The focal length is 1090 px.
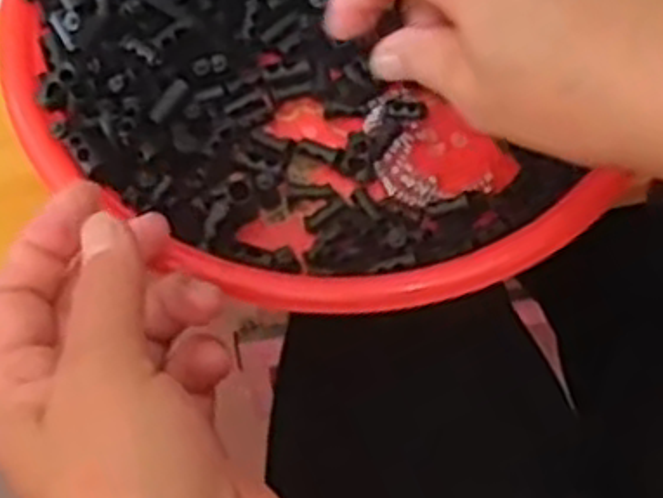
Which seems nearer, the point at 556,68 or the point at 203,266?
the point at 556,68

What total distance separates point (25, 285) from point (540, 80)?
0.16 meters

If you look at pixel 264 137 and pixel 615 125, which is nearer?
pixel 615 125

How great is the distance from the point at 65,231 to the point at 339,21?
112mm

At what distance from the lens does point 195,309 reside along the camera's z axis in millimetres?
329

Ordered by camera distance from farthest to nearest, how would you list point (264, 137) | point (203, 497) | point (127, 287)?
point (264, 137), point (127, 287), point (203, 497)

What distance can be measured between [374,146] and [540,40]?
0.353 ft

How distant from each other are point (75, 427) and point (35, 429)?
0.043ft

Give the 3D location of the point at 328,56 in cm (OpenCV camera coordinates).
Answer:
(-0.1, -7.1, 40.3)

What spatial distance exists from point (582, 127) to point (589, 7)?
1.25 inches

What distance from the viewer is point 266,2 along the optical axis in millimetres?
409

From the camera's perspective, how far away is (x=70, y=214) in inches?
13.38

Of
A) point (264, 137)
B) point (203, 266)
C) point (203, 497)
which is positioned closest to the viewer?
point (203, 497)

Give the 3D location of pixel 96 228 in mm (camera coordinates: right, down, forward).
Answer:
(-67, -6, 320)

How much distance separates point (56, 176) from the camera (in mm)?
373

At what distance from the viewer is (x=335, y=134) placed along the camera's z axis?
1.305 feet

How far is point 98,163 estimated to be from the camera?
0.37 m

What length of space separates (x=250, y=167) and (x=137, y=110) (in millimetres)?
43

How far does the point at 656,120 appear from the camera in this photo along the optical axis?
274 millimetres

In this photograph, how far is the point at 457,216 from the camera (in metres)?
0.38

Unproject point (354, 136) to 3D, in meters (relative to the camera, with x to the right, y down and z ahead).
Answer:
(0.009, -0.041, 0.392)

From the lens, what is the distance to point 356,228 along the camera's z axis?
1.224ft

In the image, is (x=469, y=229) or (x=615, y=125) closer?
(x=615, y=125)
